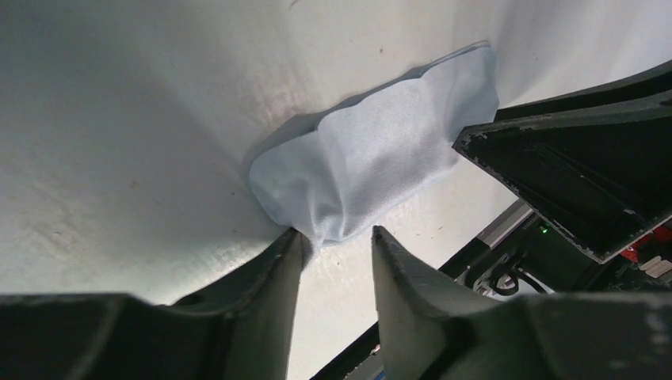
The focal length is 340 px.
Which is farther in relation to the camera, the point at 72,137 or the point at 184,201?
the point at 184,201

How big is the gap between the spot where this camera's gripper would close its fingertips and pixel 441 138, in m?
0.075

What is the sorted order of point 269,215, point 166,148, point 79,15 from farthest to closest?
1. point 269,215
2. point 166,148
3. point 79,15

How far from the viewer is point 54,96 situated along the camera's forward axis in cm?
7.7

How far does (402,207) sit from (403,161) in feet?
0.120

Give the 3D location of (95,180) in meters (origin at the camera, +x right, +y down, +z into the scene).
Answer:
(-0.065, -0.003, 0.091)

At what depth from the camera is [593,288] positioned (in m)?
0.314

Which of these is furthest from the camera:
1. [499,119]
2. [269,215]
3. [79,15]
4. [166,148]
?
[499,119]

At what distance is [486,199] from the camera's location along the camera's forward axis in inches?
10.47

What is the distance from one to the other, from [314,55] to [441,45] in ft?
0.210

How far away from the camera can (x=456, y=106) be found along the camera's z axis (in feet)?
0.555

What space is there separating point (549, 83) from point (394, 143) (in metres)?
0.145

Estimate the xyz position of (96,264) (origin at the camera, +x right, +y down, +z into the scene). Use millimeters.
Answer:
(-74, 22, 103)

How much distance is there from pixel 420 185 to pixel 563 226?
0.222 feet

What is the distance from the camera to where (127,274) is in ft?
0.366

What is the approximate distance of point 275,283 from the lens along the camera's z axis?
0.090 m

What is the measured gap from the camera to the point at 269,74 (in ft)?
0.346

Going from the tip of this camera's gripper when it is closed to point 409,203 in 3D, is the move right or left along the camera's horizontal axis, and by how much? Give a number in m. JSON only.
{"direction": "right", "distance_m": 0.043}

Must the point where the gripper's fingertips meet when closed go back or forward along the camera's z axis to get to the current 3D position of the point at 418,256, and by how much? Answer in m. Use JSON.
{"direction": "forward", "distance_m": 0.094}

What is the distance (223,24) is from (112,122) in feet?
0.126

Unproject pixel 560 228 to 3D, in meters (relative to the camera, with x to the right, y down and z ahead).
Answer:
(0.098, 0.016, 0.149)

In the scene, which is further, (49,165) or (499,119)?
(499,119)

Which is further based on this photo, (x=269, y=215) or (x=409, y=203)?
(x=409, y=203)

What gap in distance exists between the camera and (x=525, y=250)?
13.93 inches

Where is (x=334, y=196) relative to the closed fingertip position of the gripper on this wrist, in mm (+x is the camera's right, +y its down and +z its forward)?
(0, -15, -3)

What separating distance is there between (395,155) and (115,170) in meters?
0.113

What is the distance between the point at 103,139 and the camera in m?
0.087
